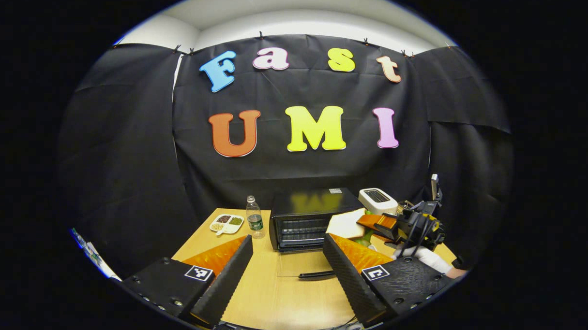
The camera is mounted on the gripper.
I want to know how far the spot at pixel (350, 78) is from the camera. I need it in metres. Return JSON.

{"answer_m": 0.813}

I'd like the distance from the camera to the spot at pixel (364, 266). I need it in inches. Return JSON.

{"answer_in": 2.9}

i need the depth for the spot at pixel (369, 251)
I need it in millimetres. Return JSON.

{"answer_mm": 94}

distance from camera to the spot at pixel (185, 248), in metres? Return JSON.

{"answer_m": 0.449}

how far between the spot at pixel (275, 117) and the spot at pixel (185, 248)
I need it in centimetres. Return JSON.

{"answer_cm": 89.9}

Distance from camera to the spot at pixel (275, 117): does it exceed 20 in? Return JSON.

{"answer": true}

